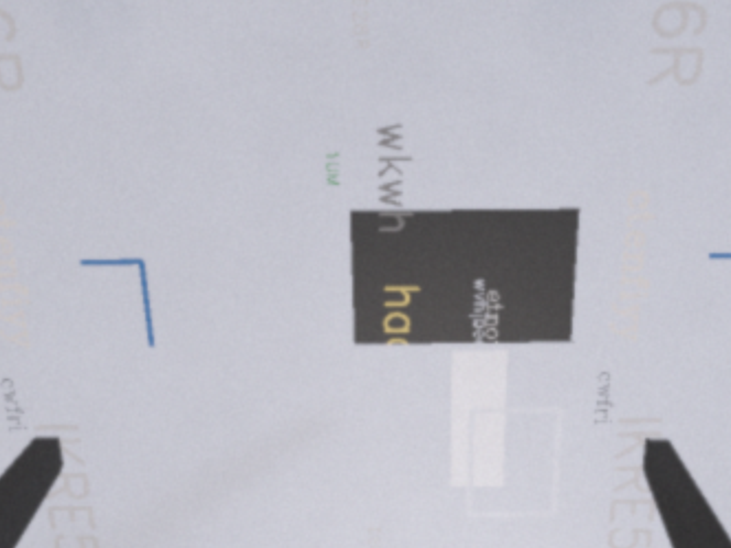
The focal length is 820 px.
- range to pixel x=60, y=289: 194 millimeters
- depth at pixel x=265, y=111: 175 millimeters
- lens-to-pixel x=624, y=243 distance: 184 millimeters
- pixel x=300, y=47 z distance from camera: 168 millimeters
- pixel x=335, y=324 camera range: 195 millimeters
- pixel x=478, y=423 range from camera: 205 millimeters
